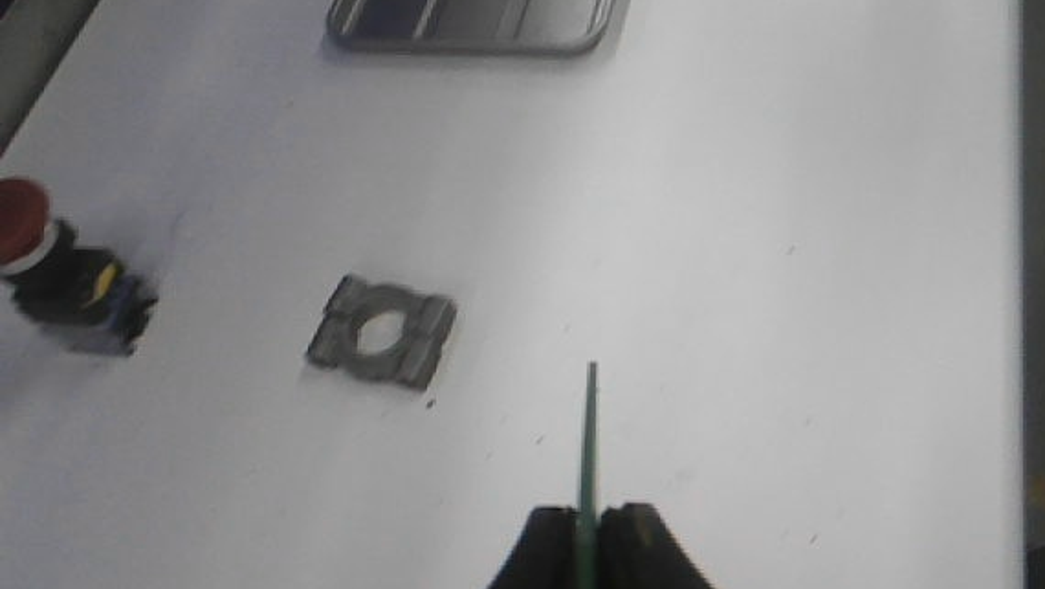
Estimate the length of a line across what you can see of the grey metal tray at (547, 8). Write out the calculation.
True size ≈ 14.5 cm
Edge pixels: (332, 8), (613, 8)
Apparent size = 613 - 332 = 281 px
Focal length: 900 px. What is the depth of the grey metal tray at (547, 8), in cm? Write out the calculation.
Depth = focal length · true size / apparent size = 900 · 14.5 / 281 = 46.4 cm
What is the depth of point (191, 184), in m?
0.433
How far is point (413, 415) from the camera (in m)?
0.351
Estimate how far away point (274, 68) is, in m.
0.464
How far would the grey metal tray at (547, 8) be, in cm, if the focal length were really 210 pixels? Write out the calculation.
Depth = focal length · true size / apparent size = 210 · 14.5 / 281 = 10.8 cm
